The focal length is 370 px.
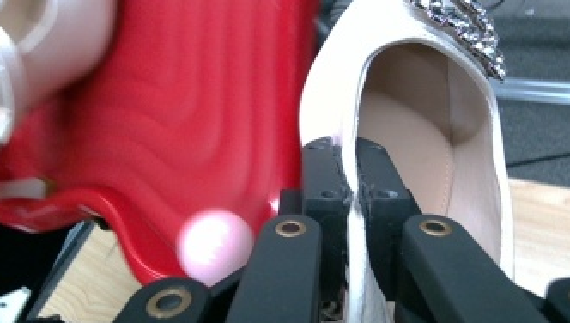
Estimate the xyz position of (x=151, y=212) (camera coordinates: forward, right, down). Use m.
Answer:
(0.233, -0.080, 0.030)

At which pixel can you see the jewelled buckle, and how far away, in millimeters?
[452, 9], 120 millimeters

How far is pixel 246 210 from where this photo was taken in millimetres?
192

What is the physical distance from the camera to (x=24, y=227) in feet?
0.898

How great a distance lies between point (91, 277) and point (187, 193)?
0.535 m

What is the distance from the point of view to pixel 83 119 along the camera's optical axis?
27.0 cm

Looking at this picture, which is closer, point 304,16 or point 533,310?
point 533,310

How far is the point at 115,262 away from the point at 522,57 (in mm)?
1380

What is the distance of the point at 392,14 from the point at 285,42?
0.230ft

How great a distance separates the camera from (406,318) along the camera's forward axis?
73 mm

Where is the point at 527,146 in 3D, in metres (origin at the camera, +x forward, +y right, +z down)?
(1.100, 0.752, -0.045)

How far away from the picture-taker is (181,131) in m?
0.221

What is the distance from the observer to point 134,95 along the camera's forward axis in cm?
24.3

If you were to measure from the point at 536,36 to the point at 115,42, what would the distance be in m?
1.488

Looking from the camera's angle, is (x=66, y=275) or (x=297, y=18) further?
(x=66, y=275)

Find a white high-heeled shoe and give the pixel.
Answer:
(426, 115)

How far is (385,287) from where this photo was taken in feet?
0.272

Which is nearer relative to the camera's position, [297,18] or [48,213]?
[297,18]

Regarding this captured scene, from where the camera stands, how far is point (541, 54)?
4.028 ft
